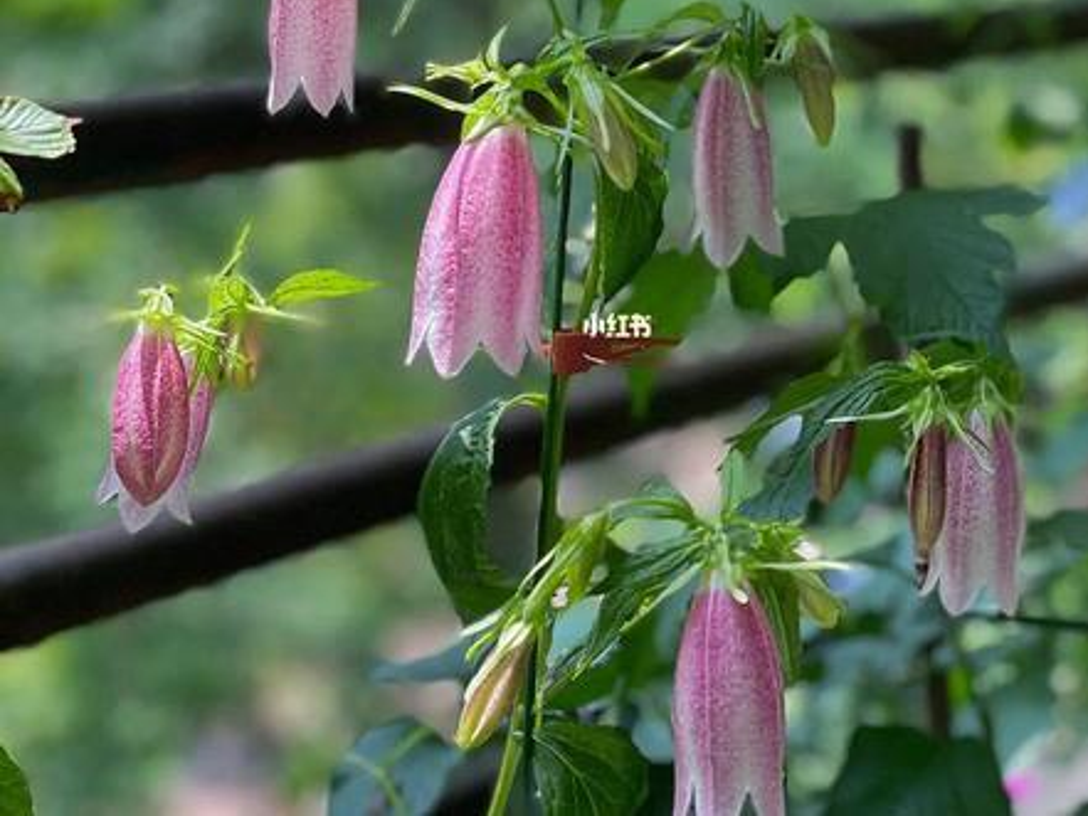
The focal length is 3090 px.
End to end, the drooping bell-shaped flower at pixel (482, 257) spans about 5.2 centimeters.
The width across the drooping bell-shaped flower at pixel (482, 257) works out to 2.5 centimeters.
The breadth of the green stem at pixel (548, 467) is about 0.3 centimeters.
